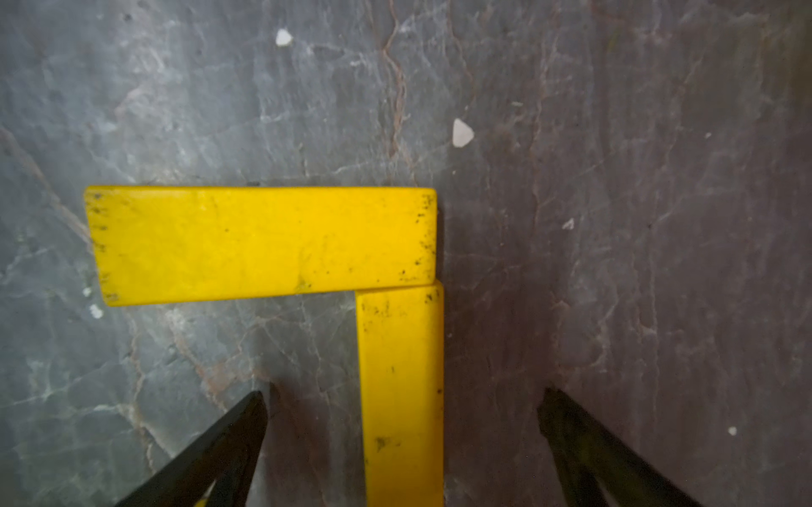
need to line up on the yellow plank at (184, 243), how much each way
left by 6.0 cm, up by 5.4 cm
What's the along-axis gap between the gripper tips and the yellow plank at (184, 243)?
0.7 cm
